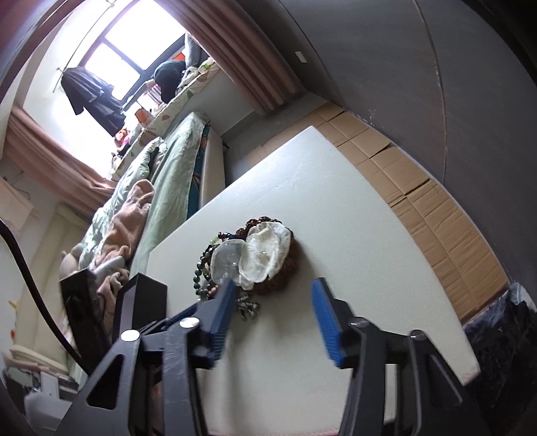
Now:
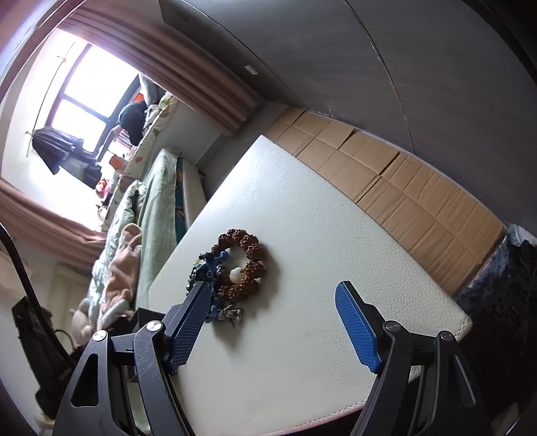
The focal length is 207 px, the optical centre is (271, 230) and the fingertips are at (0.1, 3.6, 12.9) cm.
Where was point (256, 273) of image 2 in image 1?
[286, 270]
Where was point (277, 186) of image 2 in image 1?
[321, 184]
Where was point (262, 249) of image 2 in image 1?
[296, 246]
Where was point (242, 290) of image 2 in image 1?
[268, 285]
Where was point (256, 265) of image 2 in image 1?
[288, 261]
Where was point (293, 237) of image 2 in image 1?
[331, 240]
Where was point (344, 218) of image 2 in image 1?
[383, 228]
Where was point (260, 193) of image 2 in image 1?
[302, 186]
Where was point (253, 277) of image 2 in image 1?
[283, 273]
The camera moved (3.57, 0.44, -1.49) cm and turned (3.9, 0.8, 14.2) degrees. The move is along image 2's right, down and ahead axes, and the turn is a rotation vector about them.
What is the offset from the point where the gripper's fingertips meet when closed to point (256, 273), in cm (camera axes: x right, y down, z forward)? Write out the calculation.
Match in image 1: (286, 270)
Lens distortion: small
With the camera's turn undone = (286, 270) rotated by (-3.9, -0.8, -14.2) degrees = (295, 280)
Parallax in x = 295 − 256 = 39 px
Pixels from centre = 295 − 271 = 24 px
Depth = (focal length × move right − pixels from centre × move ahead) ÷ parallax = (207 × 3.57 − 24 × (-1.49)) ÷ 39 = (738.99 − (-35.76)) ÷ 39 = 774.75 ÷ 39 = 19.9 cm
Right of the camera = (x − centre x) × depth ÷ focal length = (256 − 271) × 19.9 ÷ 207 = -1.4 cm
Down from the camera = (y − centre y) × depth ÷ focal length = (273 − 230) × 19.9 ÷ 207 = 4.1 cm
From the fingertips = (right, down, depth) − fingertips = (-1.4, 4.1, 19.9) − (0.1, 3.6, 12.9) = (-1.5, 0.5, 7.0) cm
If I closed now, would that point be between the fingertips? no
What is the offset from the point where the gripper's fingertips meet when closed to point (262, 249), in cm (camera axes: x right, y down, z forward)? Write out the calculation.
Match in image 1: (296, 246)
Lens distortion: small
With the camera's turn undone = (296, 246) rotated by (-3.9, -0.8, -14.2) degrees = (298, 254)
Parallax in x = 298 − 262 = 36 px
Pixels from centre = 298 − 271 = 27 px
Depth = (focal length × move right − pixels from centre × move ahead) ÷ parallax = (207 × 3.57 − 27 × (-1.49)) ÷ 36 = (738.99 − (-40.23)) ÷ 36 = 779.22 ÷ 36 = 21.6 cm
Right of the camera = (x − centre x) × depth ÷ focal length = (262 − 271) × 21.6 ÷ 207 = -0.9 cm
Down from the camera = (y − centre y) × depth ÷ focal length = (249 − 230) × 21.6 ÷ 207 = 2.0 cm
From the fingertips = (right, down, depth) − fingertips = (-0.9, 2.0, 21.6) − (0.1, 3.6, 12.9) = (-1.0, -1.6, 8.7) cm
If I closed now, would that point be between the fingertips? no
